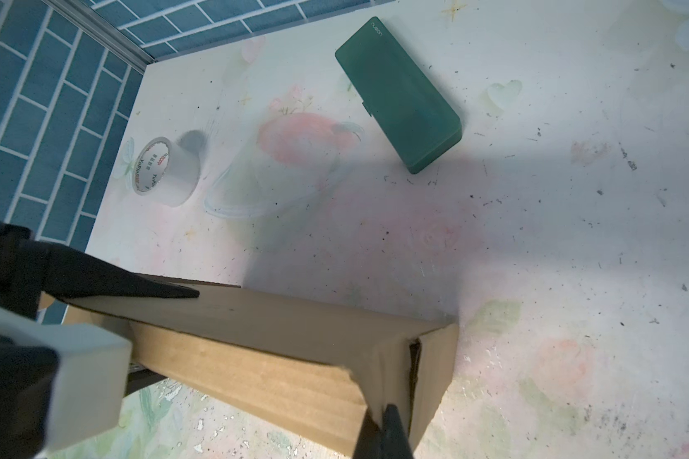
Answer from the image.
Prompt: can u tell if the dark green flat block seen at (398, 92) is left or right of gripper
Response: Right

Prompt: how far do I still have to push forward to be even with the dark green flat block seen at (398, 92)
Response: ~12.0 inches

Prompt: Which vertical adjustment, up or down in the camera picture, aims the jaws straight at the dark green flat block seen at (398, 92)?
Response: Up

